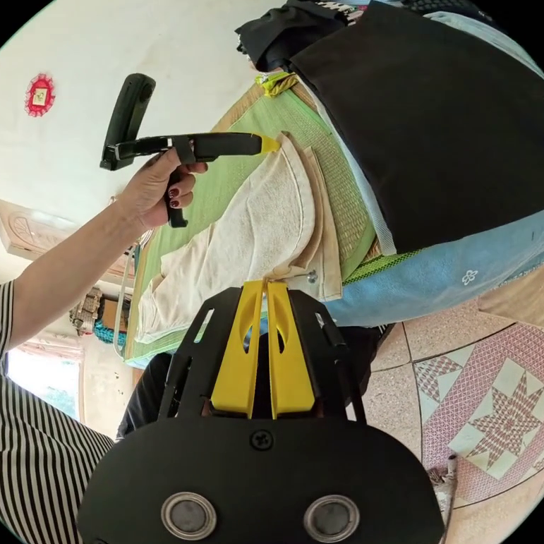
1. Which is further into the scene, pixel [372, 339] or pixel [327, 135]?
pixel [372, 339]
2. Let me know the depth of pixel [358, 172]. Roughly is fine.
16 cm
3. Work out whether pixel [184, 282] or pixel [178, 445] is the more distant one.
pixel [184, 282]
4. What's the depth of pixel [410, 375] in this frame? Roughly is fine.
48 cm
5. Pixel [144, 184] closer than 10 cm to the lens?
no
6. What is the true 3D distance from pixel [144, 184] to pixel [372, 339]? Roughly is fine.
54 cm
